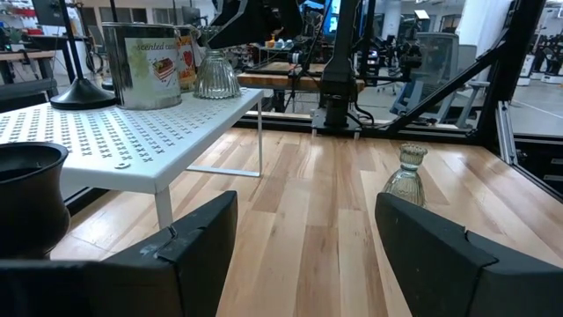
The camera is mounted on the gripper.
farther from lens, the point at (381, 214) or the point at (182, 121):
The point at (182, 121)
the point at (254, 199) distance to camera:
43.9 centimeters
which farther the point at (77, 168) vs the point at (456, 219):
The point at (456, 219)
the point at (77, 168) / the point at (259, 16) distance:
26.5 centimeters
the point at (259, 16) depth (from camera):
35.2 centimeters
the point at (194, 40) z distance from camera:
41.8 centimeters
